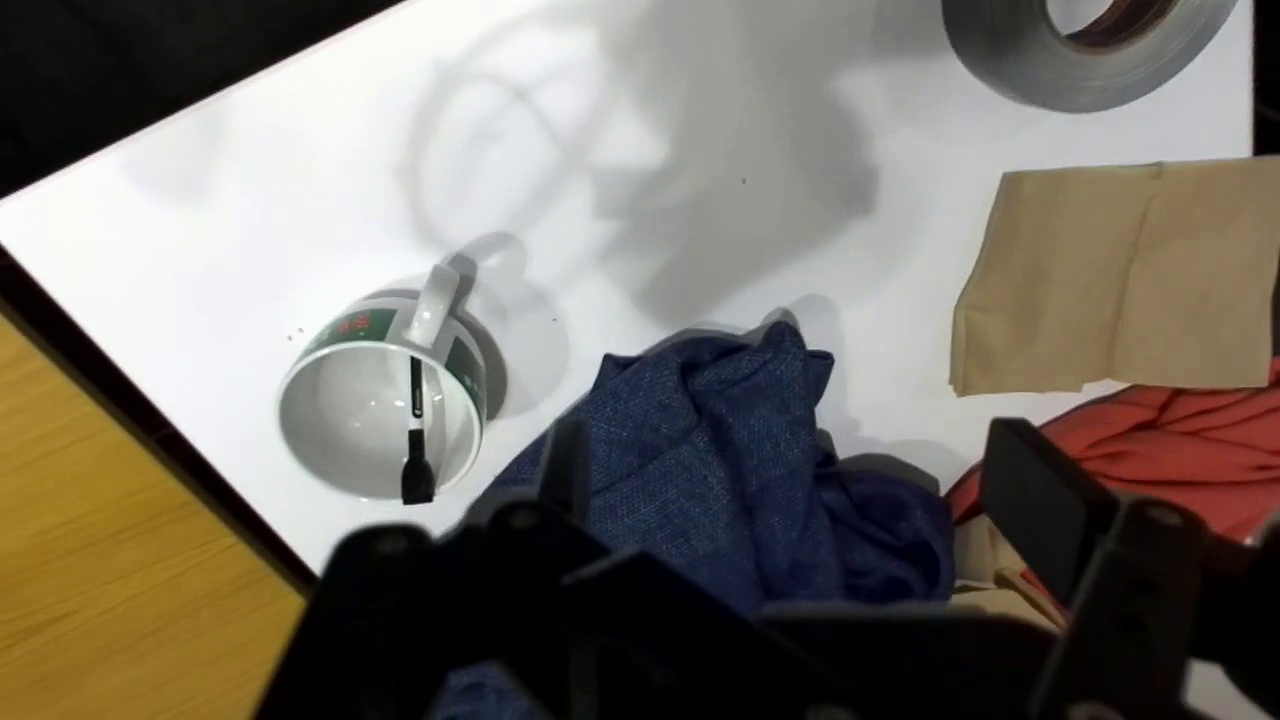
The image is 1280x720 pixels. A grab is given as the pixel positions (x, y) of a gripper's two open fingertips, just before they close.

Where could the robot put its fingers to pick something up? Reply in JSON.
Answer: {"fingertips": [[436, 382], [493, 345]]}

